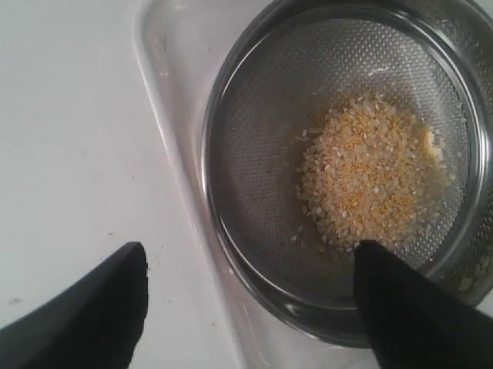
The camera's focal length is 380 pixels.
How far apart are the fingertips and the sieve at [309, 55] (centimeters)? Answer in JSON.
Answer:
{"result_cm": 17.0}
